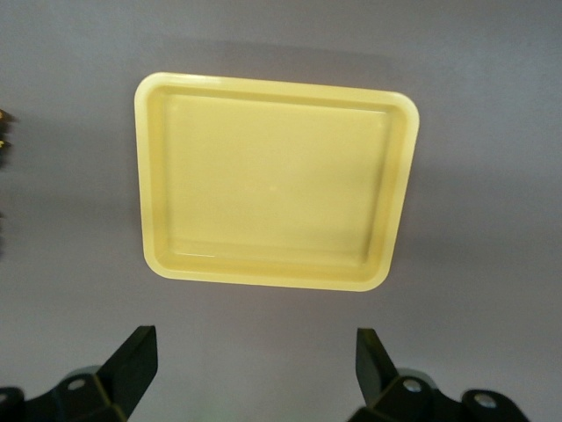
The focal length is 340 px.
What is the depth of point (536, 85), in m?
0.409
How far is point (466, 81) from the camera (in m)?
0.408
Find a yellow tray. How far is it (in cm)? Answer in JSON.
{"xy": [274, 182], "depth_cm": 44.9}
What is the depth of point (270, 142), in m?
0.432
